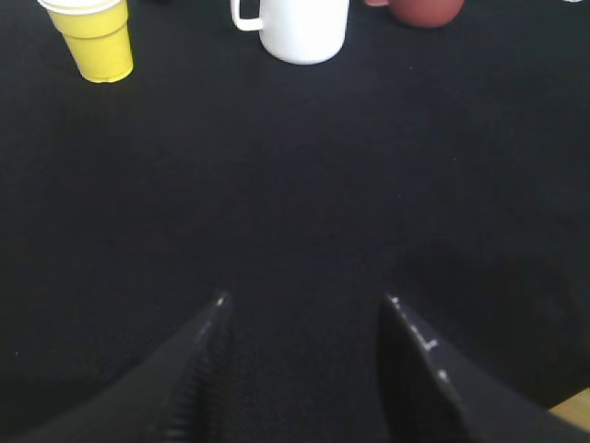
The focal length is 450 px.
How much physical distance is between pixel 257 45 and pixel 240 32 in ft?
0.089

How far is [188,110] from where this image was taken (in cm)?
39.3

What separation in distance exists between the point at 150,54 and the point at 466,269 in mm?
340

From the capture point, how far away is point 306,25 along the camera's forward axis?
1.289 ft

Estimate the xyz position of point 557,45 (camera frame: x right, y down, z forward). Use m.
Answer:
(0.280, -0.172, 0.489)

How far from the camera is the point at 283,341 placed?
0.276 m

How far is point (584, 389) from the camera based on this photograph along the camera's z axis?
0.271 m

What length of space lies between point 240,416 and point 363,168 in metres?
0.206

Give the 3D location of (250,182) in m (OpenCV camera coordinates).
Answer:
(-0.035, -0.019, 0.351)

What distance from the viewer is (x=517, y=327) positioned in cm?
29.2

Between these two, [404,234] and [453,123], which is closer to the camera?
[404,234]

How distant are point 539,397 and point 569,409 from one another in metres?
0.017

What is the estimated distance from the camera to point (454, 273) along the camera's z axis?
0.313 meters

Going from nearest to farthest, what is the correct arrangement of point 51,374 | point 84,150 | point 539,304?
point 51,374 < point 539,304 < point 84,150

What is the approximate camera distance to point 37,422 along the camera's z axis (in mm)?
241

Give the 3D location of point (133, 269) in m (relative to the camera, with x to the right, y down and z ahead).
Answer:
(-0.106, 0.042, 0.299)

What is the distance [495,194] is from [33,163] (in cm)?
35.6

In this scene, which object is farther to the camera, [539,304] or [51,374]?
[539,304]

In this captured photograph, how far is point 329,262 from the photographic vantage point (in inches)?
12.32

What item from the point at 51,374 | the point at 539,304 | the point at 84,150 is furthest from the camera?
the point at 84,150

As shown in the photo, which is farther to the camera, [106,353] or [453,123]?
[453,123]

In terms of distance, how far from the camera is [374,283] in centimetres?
30.5

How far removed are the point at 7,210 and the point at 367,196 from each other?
258mm
